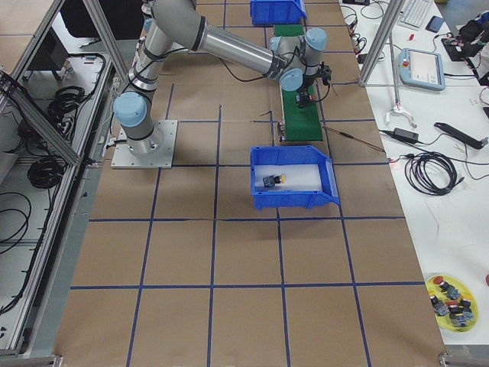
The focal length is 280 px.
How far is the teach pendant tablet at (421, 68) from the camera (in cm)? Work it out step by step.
Opposite edges: (398, 65), (444, 72)
Physical size ≈ 24.1 cm
Size in pixels = sqrt((444 - 398)^2 + (72 - 65)^2) = 47 px
Distance = focal length * physical size / size in pixels = 280 * 24.1 / 47 = 143.6 cm
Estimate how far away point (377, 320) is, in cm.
88.9
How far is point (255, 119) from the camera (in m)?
1.304
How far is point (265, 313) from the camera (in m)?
0.902
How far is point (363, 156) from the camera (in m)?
1.192
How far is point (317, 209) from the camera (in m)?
1.078
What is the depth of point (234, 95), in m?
1.384
